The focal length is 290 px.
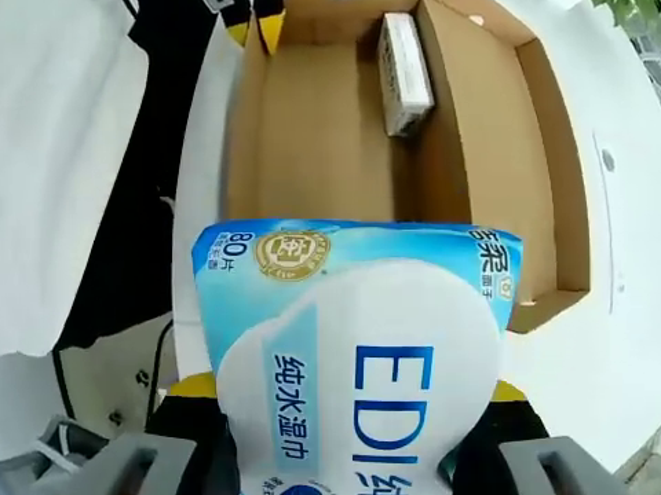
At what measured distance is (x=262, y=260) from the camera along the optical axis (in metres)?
0.073

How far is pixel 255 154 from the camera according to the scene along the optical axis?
0.240 metres

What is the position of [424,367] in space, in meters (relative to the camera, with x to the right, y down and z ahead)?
(0.021, 0.027, 0.060)

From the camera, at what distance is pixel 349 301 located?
0.063m

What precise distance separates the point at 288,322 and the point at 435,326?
0.033m

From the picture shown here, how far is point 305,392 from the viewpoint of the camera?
64 mm

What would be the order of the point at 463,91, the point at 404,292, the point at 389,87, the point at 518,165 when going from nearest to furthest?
the point at 404,292, the point at 463,91, the point at 518,165, the point at 389,87

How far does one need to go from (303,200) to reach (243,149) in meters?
0.074

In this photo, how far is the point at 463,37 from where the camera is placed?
7.80 inches

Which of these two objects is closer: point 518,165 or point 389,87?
point 518,165

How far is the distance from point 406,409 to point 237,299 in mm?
50

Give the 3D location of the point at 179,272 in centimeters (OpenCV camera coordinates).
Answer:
(-14.2, 2.4, 24.8)

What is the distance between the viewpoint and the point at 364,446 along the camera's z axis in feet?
0.204

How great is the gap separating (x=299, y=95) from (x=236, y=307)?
25.5cm

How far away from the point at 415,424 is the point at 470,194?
160 millimetres

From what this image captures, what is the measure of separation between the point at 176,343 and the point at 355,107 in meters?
0.289

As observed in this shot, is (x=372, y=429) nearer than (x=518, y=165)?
Yes

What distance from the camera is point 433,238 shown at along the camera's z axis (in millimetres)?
71

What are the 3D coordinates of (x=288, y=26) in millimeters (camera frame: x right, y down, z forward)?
(-42, -218, 225)

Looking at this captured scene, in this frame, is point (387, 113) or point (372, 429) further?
point (387, 113)

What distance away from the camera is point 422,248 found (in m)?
0.069

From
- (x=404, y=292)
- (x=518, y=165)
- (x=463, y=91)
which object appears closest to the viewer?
(x=404, y=292)

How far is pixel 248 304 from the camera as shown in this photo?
6.9 cm
